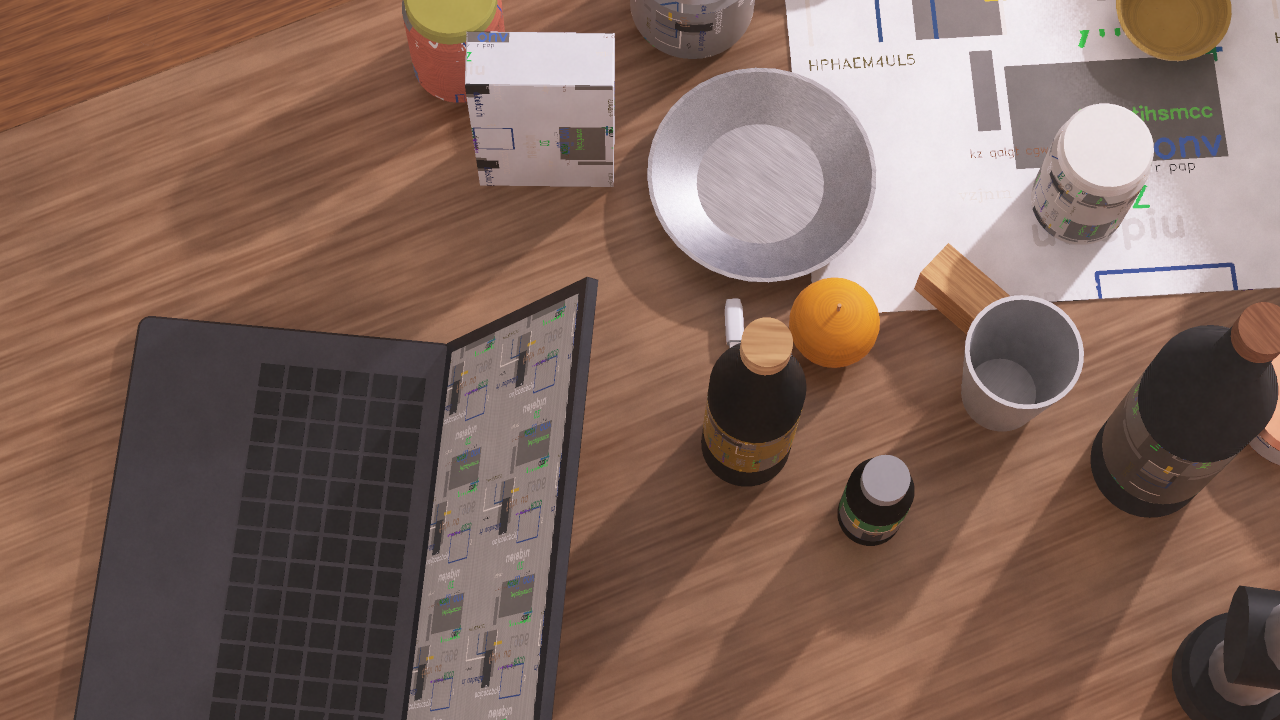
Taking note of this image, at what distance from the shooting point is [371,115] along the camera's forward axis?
1647 millimetres

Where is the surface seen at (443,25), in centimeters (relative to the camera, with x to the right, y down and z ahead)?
(-12.9, -21.9, 154.6)

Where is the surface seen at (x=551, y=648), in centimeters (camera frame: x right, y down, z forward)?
(-5.1, 16.6, 136.1)

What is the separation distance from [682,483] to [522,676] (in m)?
0.240

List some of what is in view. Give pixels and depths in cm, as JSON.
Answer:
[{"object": "box", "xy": [541, 107], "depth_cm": 149.8}, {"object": "bottle", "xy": [1189, 414], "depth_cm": 138.0}]

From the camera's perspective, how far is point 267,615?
1.534m

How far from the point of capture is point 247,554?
1.545 metres

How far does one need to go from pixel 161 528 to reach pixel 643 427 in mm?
325

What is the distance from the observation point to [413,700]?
4.935 feet

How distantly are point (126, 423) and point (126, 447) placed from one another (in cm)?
1.6

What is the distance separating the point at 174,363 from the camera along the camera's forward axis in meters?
1.582

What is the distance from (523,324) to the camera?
1488 mm

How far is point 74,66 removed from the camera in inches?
98.99

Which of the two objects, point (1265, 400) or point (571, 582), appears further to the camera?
point (571, 582)

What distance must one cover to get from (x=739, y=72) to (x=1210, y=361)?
0.431 m

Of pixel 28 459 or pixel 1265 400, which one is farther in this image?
pixel 28 459

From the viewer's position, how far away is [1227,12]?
1648 millimetres
